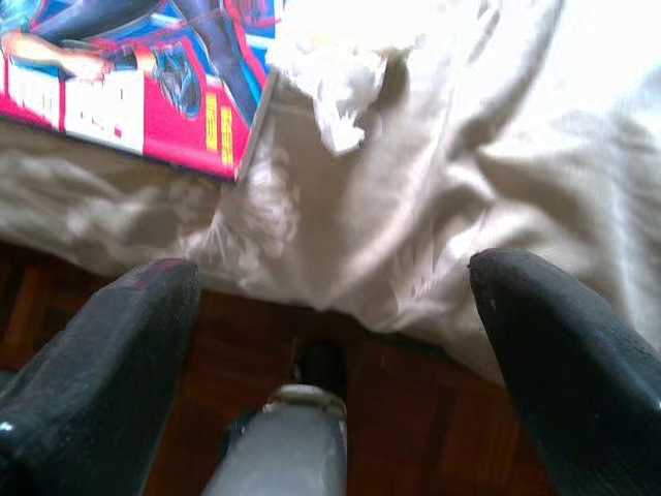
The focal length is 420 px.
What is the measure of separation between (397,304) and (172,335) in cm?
17.6

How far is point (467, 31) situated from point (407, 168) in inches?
3.12

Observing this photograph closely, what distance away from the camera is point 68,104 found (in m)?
0.221

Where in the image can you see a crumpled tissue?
(331, 78)

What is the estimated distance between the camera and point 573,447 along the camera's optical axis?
6.8 cm

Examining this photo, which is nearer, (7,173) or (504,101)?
(504,101)

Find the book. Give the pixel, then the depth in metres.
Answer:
[135,82], 0.220 metres

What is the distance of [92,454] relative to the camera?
2.24 inches

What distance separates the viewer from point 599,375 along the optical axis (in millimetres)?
61

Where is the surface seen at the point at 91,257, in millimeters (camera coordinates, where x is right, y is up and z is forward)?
(-153, -6, 266)

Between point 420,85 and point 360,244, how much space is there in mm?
91

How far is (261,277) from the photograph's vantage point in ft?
0.840

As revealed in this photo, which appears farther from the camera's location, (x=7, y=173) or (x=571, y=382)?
(x=7, y=173)

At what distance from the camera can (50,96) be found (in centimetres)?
22.2

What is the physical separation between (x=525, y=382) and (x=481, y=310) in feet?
0.070

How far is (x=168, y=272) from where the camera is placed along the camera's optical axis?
0.085 metres

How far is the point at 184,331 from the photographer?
0.091m

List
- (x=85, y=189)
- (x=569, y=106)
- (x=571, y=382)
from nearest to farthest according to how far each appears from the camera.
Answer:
(x=571, y=382), (x=569, y=106), (x=85, y=189)

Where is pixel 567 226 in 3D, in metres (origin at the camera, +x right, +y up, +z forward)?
(0.123, 0.011, 0.214)
